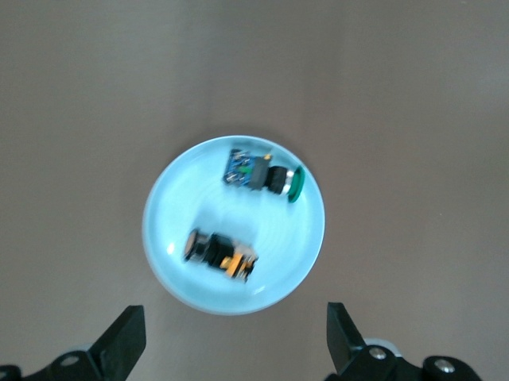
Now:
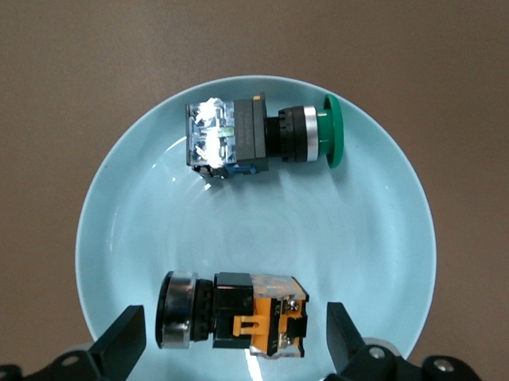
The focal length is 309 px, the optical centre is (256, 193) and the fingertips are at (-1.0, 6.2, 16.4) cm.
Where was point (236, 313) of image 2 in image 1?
[224, 257]
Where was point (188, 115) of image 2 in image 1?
[230, 154]
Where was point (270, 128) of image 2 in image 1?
[269, 173]
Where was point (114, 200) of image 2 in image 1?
[170, 179]
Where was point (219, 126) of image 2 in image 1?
[244, 166]
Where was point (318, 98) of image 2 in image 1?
[296, 164]
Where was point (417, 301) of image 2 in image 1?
[302, 270]
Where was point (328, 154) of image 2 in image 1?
[290, 194]
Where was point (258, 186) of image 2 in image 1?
[249, 196]
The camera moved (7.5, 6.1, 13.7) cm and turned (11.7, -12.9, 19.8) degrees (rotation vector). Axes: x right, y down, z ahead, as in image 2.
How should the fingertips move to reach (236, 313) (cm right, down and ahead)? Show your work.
Same point in image 1: (224, 257)
Lens distortion: small
Corrected for the turn = (224, 257) rotated by (-11.7, 12.9, -19.8) degrees = (330, 322)
Parallax in x = 330 - 236 = 94 px
Pixels from centre = 330 - 256 = 74 px
Depth = (focal length × move right - pixels from centre × move ahead) / parallax = (309 × 7.5 - 74 × 13.7) / 94 = (2317.5 - 1013.8) / 94 = 1303.7 / 94 = 13.9 cm
Right of the camera = (x - centre x) × depth / focal length = (236 - 256) × 13.9 / 309 = -0.9 cm
Down from the camera = (y - centre y) × depth / focal length = (313 - 193) × 13.9 / 309 = 5.4 cm
From the fingertips = (right, down, depth) - fingertips = (-0.9, 5.4, 13.9) - (-1.0, 6.2, 16.4) = (0.1, -0.8, -2.5) cm
Between the fingers? maybe
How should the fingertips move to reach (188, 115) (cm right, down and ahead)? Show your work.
Same point in image 1: (230, 154)
Lens distortion: small
Corrected for the turn = (230, 154) rotated by (-11.7, 12.9, -19.8) degrees = (298, 215)
Parallax in x = 298 - 188 = 110 px
Pixels from centre = 298 - 256 = 42 px
Depth = (focal length × move right - pixels from centre × move ahead) / parallax = (309 × 7.5 - 42 × 13.7) / 110 = (2317.5 - 575.4) / 110 = 1742.1 / 110 = 15.8 cm
Right of the camera = (x - centre x) × depth / focal length = (188 - 256) × 15.8 / 309 = -3.5 cm
Down from the camera = (y - centre y) × depth / focal length = (115 - 193) × 15.8 / 309 = -4.0 cm
From the fingertips = (right, down, depth) - fingertips = (-3.5, -4.0, 15.8) - (-1.0, 6.2, 16.4) = (-2.5, -10.2, -0.6) cm
Between the fingers? no
